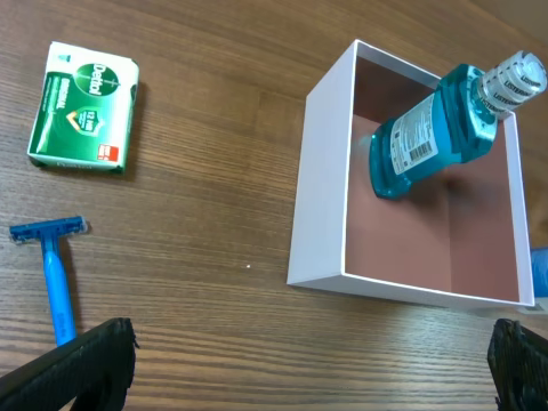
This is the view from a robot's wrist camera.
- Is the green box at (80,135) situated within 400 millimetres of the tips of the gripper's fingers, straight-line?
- yes
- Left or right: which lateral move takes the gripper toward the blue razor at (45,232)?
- left
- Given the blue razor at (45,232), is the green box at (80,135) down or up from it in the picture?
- up
